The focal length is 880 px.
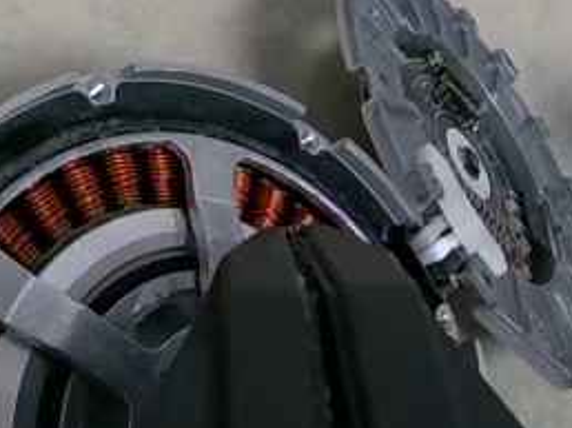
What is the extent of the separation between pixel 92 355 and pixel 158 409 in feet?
0.116

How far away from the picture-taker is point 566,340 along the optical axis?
6.74 inches

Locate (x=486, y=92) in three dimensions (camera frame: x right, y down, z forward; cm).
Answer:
(4.0, -2.5, 18.2)

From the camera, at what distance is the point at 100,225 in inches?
4.39

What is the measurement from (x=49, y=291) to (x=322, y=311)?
40mm

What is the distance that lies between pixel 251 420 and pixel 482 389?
0.069 feet

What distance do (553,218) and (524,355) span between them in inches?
1.56

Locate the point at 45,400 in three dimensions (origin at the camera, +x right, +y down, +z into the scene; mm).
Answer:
(-28, 22, 100)

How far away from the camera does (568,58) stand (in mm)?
250

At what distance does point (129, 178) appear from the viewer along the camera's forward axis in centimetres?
11.4

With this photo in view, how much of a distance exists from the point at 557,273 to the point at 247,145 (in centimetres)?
8.2

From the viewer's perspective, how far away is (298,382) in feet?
0.221

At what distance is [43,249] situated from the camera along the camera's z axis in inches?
4.24

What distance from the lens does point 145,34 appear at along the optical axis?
151mm

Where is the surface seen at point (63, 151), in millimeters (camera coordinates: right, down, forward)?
(-29, -8, 109)

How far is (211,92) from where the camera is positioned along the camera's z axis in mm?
125

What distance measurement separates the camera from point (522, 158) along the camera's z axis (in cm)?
18.5

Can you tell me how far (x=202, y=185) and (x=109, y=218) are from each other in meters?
0.014
